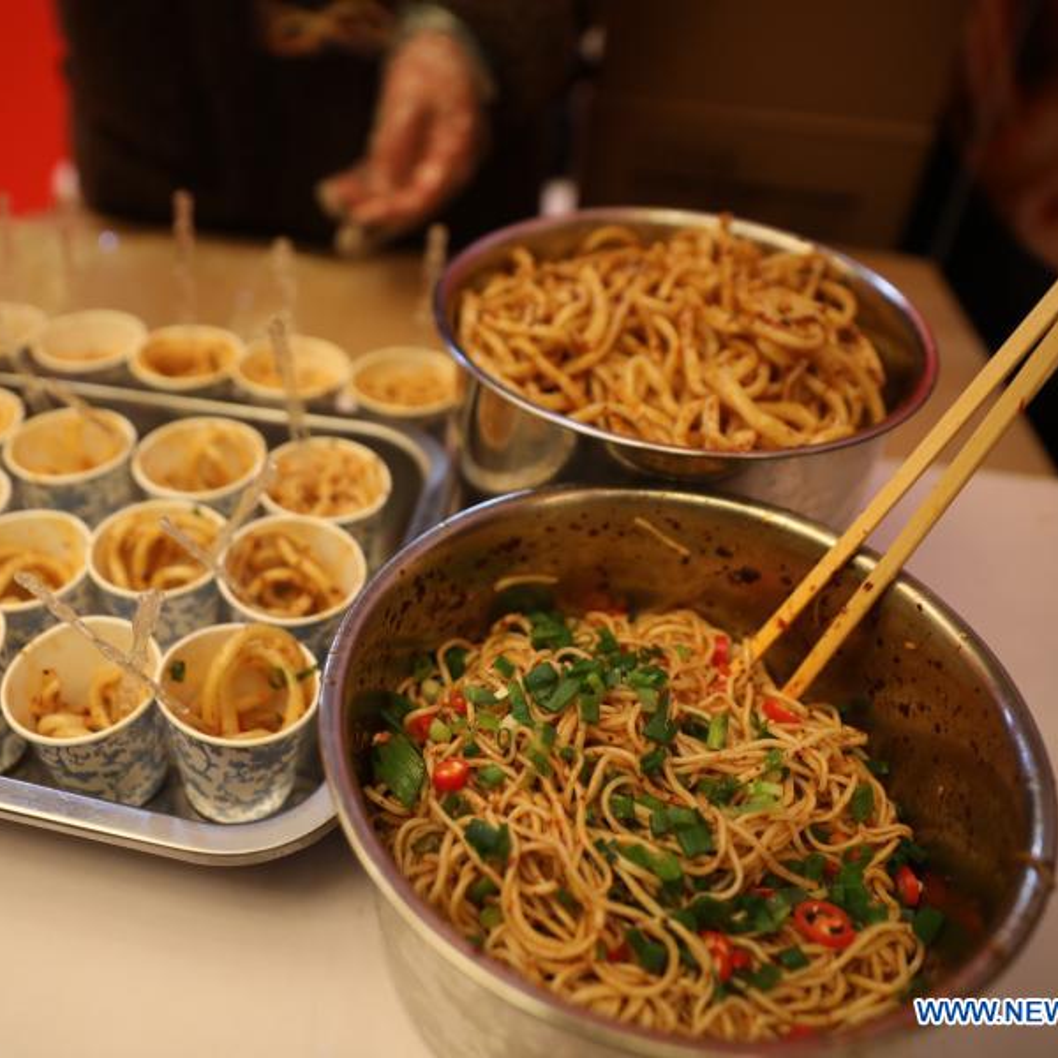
Judging from the image, the metal bowl rim located at 683,221 is about 10.5 inches long.
The range from the camera to the clear plastic glove located at 415,140 is 29.9 inches.
